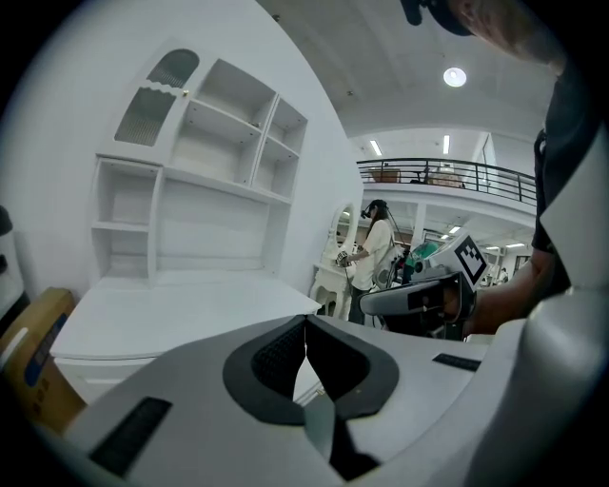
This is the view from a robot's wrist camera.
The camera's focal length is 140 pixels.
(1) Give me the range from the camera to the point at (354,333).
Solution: About 7.2 cm.
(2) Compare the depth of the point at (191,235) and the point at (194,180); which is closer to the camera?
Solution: The point at (194,180).
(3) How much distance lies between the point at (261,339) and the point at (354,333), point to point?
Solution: About 5.2 cm.
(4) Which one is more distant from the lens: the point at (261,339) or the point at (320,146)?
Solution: The point at (320,146).
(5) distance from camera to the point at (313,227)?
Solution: About 143.4 cm.
